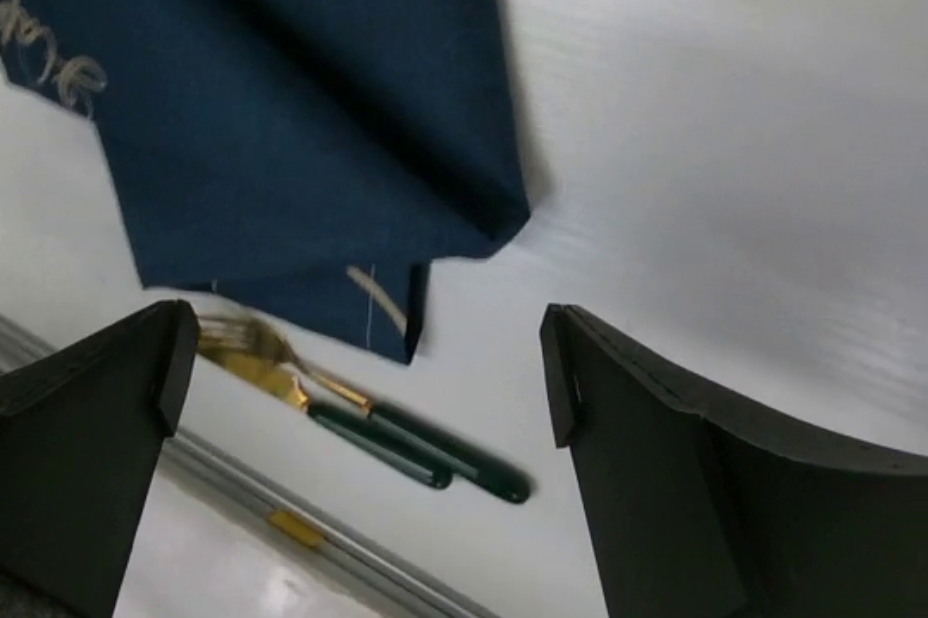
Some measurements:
Estimate the left/right move needed to align the gripper with the green handle at (408, 460). Answer in centimeters. Digits only. Positive means right. +1.3
how far ahead of the gripper tips is the green handle at (408, 460) along its axis
Answer in centimeters. Digits only. 4.5
